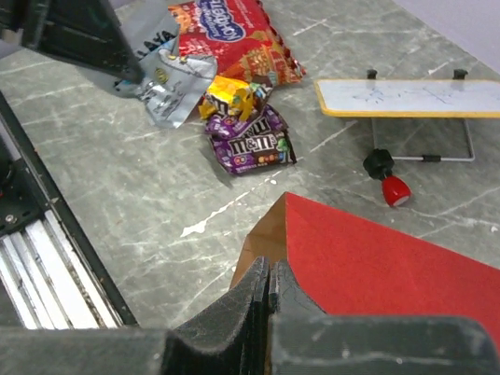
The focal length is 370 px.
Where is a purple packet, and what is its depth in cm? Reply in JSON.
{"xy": [243, 154], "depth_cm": 53.1}
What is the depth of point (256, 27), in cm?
59.6
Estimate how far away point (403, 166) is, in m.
0.551
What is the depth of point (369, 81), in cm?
58.2
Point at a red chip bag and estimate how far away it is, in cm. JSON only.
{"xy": [230, 30], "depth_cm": 58.7}
